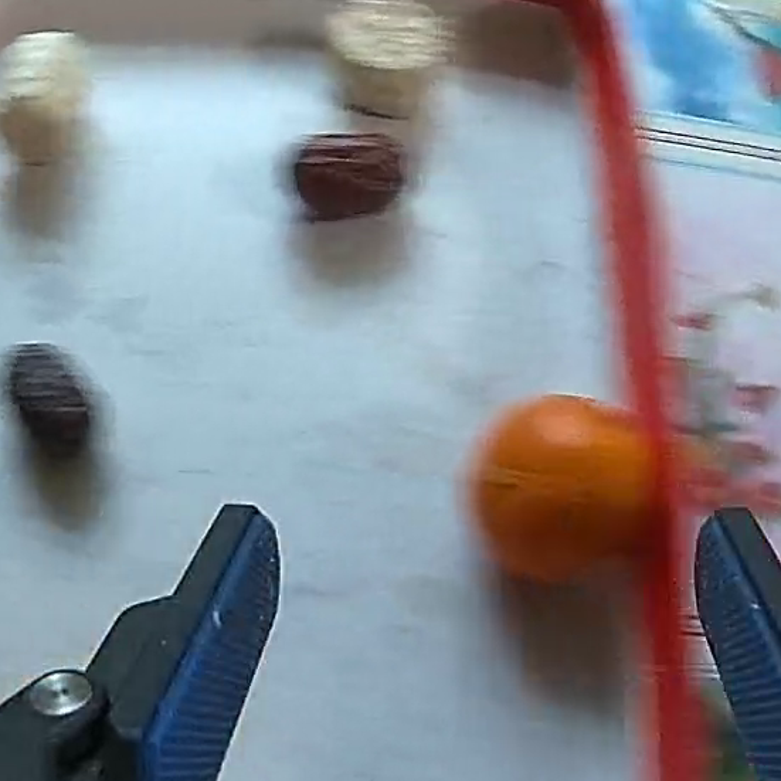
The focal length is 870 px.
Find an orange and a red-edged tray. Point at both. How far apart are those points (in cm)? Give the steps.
Orange: at (564, 489), depth ≈ 15.3 cm
Red-edged tray: at (450, 282), depth ≈ 21.2 cm
Offset across the image ≈ 4.4 cm
Depth offset = 21.2 − 15.3 = 5.9 cm
Distance = √(offset across the image² + depth offset²) = √(4.4² + 5.9²) = 7.4 cm
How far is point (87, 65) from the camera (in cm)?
23.4
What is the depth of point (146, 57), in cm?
23.9
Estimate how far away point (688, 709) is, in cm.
13.7
